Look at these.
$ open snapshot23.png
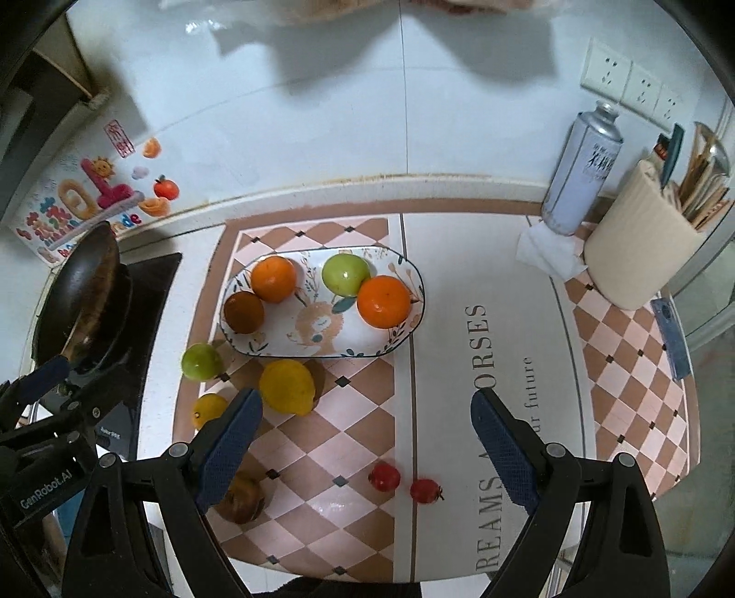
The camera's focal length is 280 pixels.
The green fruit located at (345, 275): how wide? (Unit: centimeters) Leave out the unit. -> 5.3
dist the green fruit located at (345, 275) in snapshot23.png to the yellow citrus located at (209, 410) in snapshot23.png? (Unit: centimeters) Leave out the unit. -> 22.4
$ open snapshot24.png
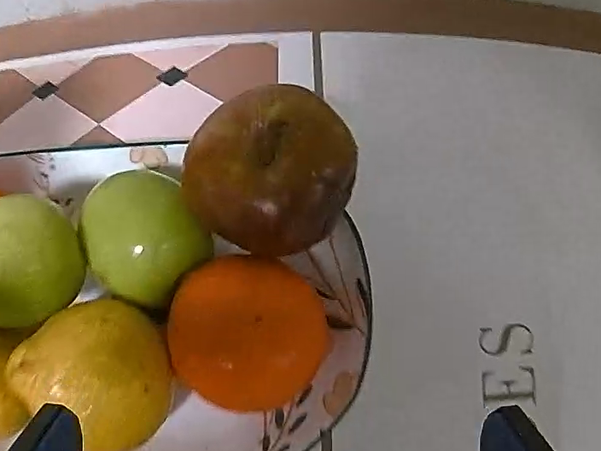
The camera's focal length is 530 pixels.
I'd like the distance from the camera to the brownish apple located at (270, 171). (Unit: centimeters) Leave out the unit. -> 17.4
